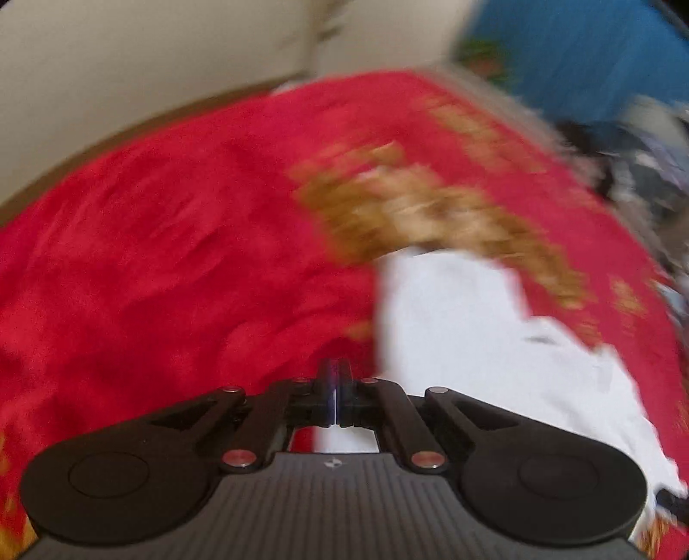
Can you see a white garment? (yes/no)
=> Yes
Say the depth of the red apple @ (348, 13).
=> I don't see the red apple anywhere in the frame.
